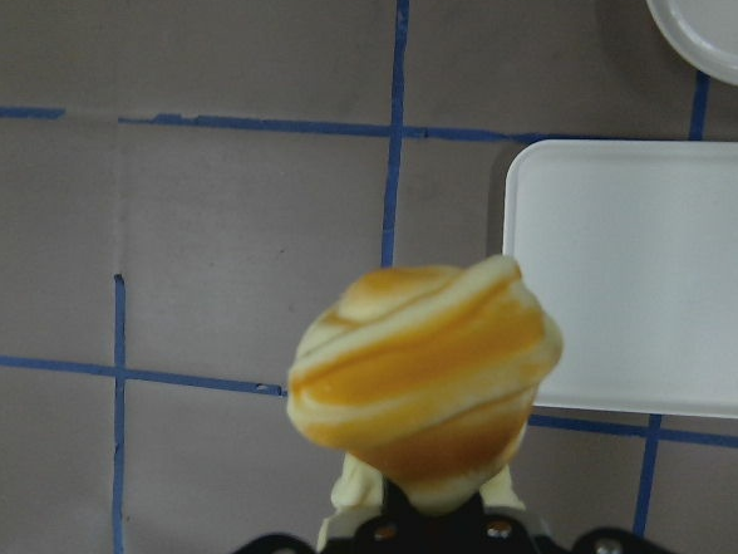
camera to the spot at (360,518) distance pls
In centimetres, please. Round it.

12 cm

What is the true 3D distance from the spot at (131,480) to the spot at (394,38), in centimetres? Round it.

48 cm

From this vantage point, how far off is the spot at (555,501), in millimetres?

509 mm

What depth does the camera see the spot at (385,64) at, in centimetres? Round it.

48 cm

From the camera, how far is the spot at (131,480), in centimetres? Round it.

57 cm

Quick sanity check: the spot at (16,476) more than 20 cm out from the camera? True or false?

true

